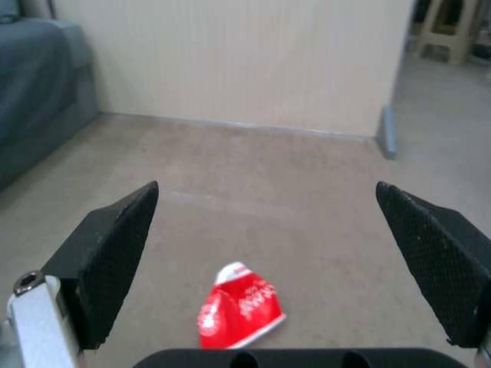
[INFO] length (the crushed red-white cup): 151 millimetres
